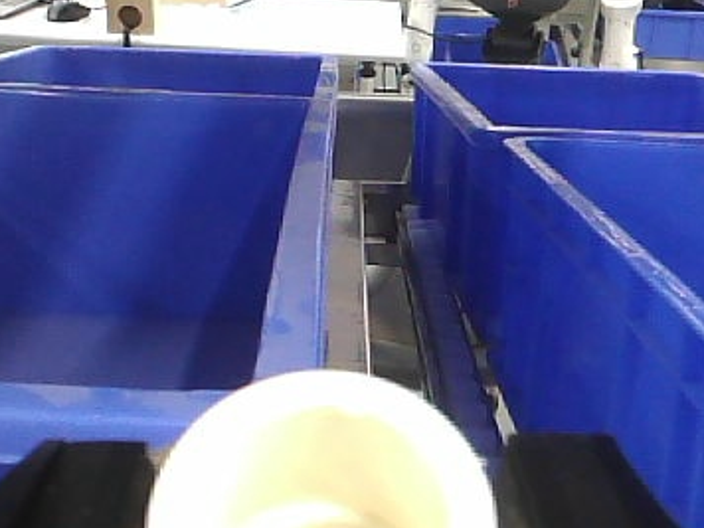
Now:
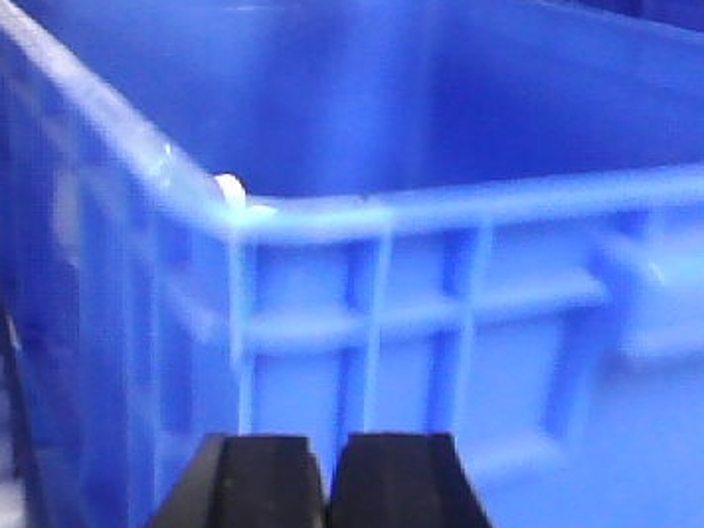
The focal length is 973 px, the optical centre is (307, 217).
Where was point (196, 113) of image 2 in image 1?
[679, 267]
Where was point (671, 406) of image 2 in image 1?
out of view
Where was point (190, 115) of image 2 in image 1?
[673, 269]
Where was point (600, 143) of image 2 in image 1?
out of view
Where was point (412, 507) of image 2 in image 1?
on the gripper
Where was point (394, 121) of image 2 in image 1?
out of view
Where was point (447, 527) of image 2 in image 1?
on the gripper
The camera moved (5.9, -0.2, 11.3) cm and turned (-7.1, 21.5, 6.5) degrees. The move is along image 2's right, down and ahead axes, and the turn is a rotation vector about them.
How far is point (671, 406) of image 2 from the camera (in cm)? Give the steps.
Same point in image 1: out of view, so can't triangulate
Depth by eye ≈ 29.1 cm
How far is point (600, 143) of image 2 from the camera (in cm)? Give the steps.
Same point in image 1: out of view, so can't triangulate
Depth by eye ≈ 53.2 cm
